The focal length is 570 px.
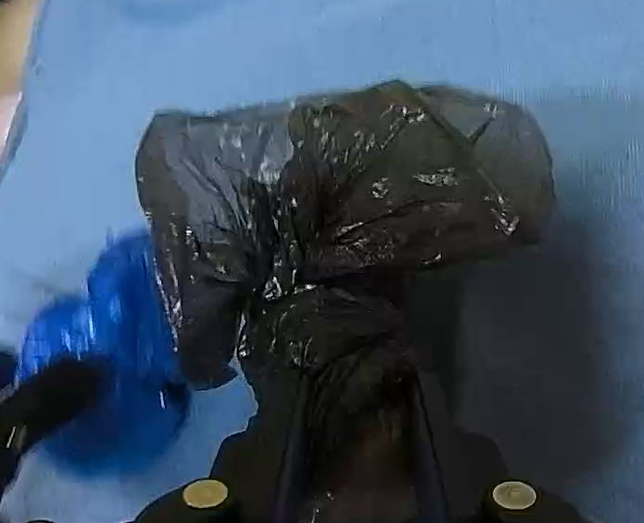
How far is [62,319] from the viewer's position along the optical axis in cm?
19.2

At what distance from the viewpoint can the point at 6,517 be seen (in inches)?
9.71

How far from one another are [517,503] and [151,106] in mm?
361

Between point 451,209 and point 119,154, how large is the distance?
305 mm

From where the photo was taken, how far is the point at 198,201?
0.124m

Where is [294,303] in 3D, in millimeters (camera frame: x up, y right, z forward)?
(-9, -6, 117)

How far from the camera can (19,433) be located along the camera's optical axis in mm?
149

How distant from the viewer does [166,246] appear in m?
0.124

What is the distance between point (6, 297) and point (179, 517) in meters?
0.354

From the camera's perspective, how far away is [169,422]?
20.0 cm

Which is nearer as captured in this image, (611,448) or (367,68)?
(611,448)

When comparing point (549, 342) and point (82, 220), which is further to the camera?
point (82, 220)

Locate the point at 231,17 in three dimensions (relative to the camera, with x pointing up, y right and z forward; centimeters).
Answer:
(17.3, -6.6, 37.6)

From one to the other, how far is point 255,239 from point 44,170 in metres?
0.390

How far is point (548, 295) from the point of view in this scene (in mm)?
151

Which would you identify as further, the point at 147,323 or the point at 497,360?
the point at 147,323

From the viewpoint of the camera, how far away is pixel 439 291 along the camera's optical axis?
16.9 cm
